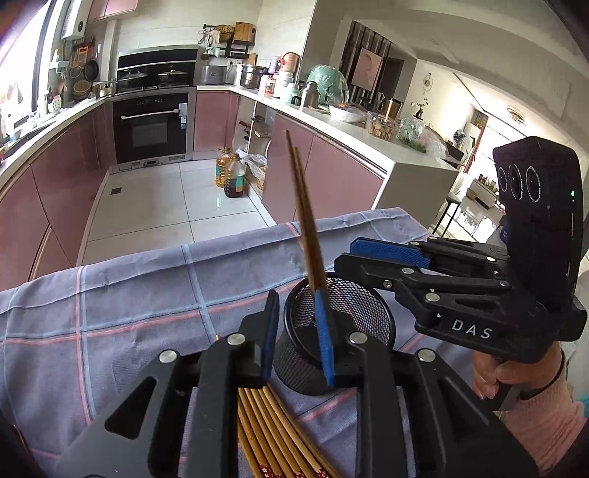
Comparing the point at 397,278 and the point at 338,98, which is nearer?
the point at 397,278

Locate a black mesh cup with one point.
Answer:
[365,307]

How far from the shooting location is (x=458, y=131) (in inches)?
181.68

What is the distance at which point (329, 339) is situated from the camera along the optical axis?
7.9cm

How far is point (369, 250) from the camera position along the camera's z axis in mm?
164

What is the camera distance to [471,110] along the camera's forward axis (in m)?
4.311

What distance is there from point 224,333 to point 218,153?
2.350 m

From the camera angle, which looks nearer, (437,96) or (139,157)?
(139,157)

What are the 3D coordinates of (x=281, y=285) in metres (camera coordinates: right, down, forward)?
(-0.020, 0.061, 0.286)

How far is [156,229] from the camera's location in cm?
130.3

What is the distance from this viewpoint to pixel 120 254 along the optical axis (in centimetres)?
107.0

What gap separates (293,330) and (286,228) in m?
0.229

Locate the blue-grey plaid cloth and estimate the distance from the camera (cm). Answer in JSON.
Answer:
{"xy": [129, 294], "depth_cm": 21.3}

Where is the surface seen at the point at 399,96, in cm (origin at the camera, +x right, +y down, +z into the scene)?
(203.0, -278.2, 348.0)

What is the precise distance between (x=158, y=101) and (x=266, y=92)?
1.030 metres

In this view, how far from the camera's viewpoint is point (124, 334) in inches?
7.05

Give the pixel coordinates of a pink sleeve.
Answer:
(545, 423)

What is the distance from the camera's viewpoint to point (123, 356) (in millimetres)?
161

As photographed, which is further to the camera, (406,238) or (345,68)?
(345,68)

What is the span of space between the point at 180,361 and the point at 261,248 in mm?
259
